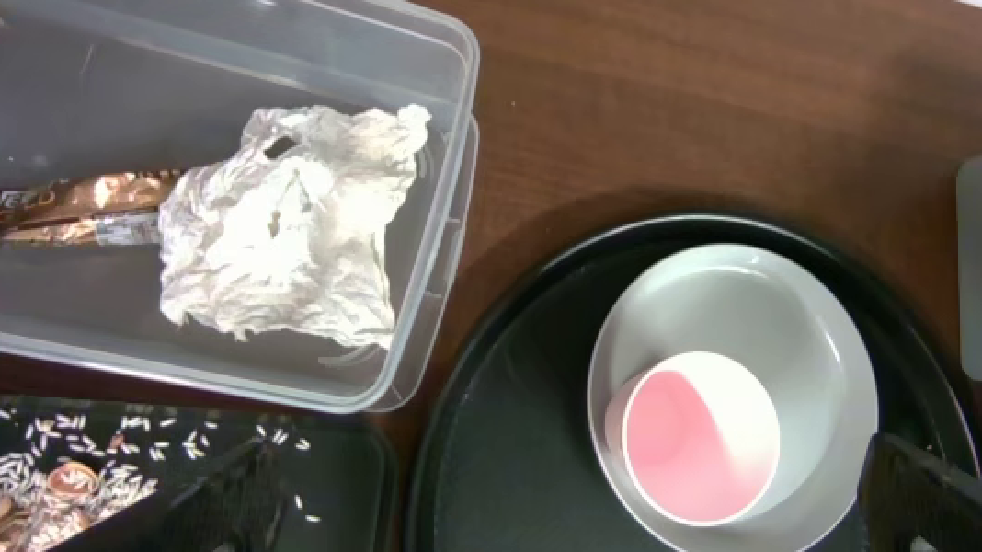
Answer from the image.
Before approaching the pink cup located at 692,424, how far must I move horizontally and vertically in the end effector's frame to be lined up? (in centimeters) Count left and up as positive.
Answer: -5.5, -12.4
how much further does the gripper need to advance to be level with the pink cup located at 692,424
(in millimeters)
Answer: 151
